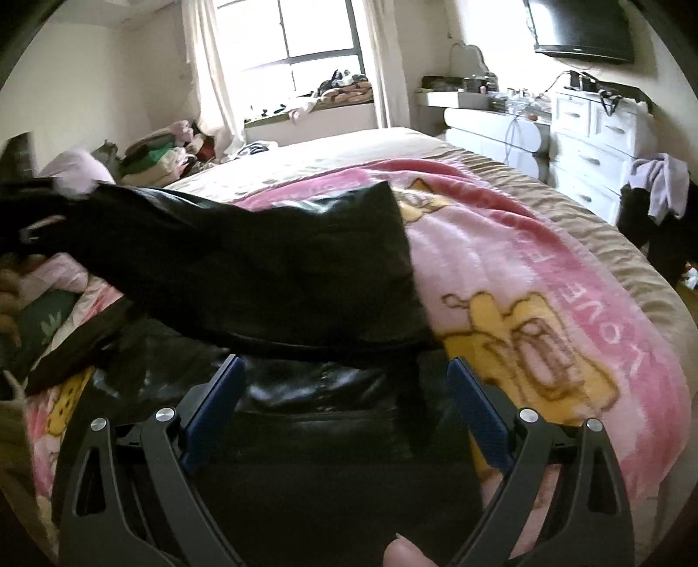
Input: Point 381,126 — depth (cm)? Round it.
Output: about 271 cm
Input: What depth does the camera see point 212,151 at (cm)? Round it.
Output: about 218 cm
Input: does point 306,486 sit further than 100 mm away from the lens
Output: yep
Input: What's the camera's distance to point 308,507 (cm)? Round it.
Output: about 14 cm
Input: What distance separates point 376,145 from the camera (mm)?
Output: about 1080 mm
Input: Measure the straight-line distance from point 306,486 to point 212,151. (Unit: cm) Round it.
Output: about 285 cm
